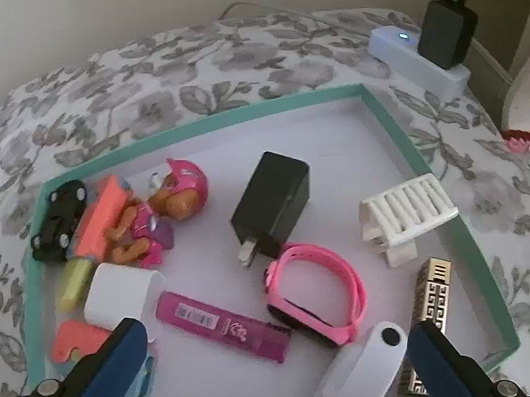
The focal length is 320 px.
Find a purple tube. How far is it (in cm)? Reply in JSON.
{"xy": [225, 326], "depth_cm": 16.9}
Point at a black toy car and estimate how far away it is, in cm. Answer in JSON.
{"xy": [58, 221], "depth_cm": 19.8}
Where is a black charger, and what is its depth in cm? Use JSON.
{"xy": [272, 204], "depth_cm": 17.4}
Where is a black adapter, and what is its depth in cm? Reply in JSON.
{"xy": [446, 31], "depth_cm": 21.9}
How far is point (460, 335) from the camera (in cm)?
16.4
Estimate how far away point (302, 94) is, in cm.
23.5
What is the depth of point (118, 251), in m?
0.19
